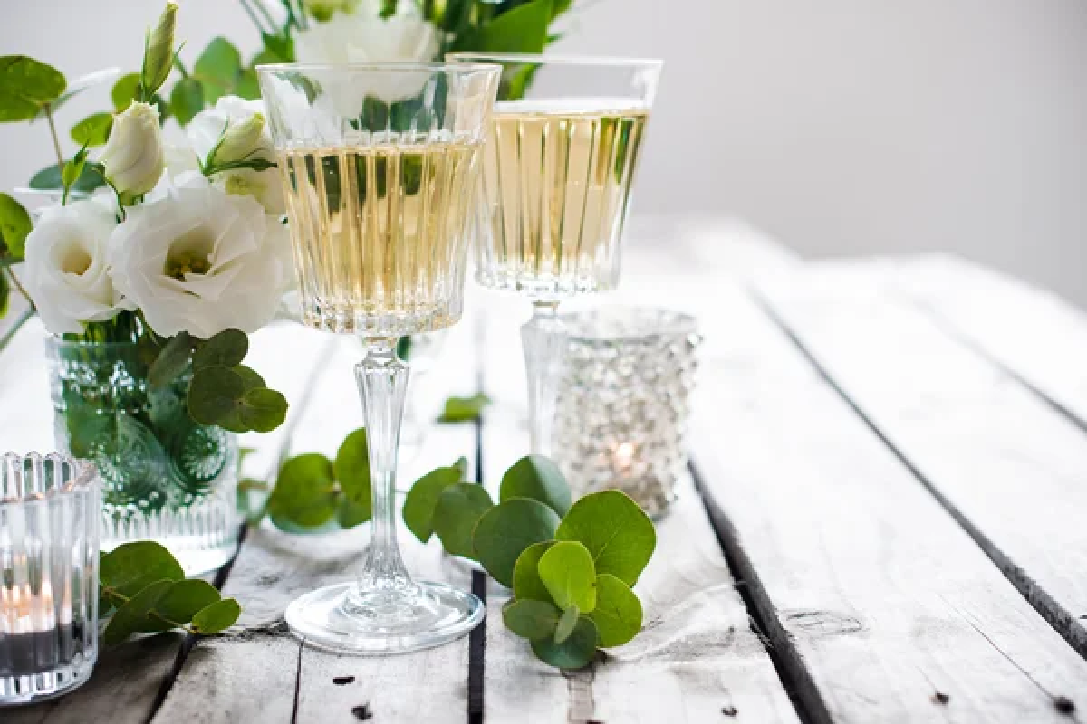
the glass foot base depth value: 73 centimetres
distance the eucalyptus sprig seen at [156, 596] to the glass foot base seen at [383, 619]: 8 centimetres
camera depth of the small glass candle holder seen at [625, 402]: 86 centimetres
